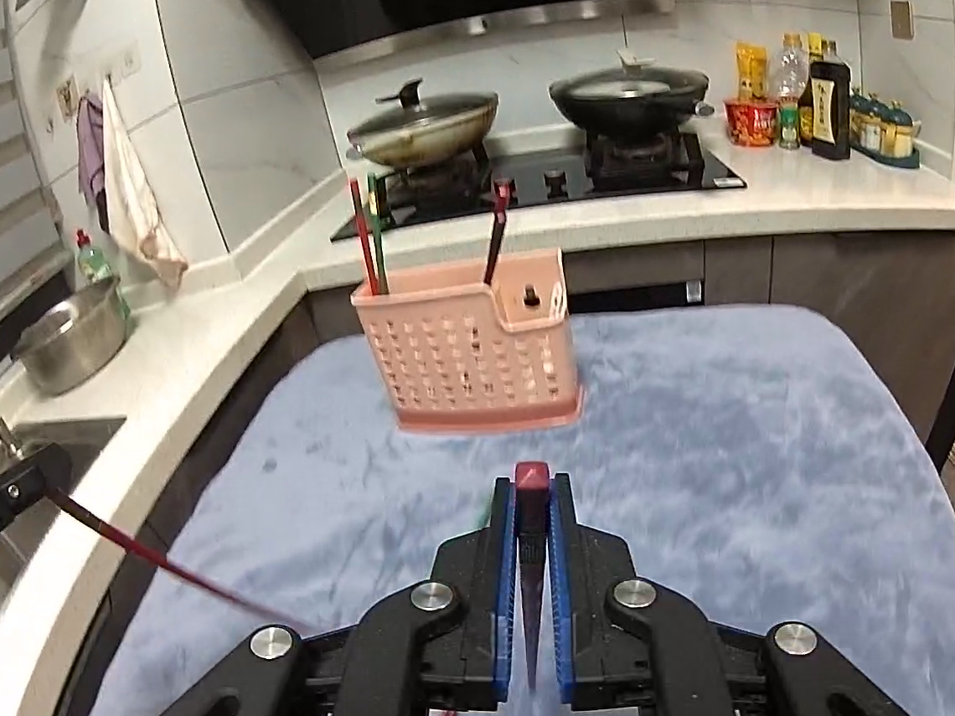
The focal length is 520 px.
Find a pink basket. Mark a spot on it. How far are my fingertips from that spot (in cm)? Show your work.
Where the fingertips would meet: at (537, 510), depth ≈ 12.9 cm
Pink basket: at (472, 358), depth ≈ 45.7 cm
Ahead = object depth − fingertip depth = 45.7 − 12.9 = 32.8 cm
Right of the fingertips ≈ -5.5 cm
Down from the fingertips ≈ -4.4 cm
Total distance = √(ahead² + right² + down²) = √(32.8² + (-5.5)² + (-4.4)²) = 33.5 cm
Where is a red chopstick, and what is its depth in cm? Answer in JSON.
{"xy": [533, 558], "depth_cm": 12.1}
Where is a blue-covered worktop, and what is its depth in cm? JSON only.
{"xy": [740, 441], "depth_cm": 41.5}
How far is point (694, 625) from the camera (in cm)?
7.0
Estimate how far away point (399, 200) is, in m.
1.011
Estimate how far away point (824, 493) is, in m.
0.351
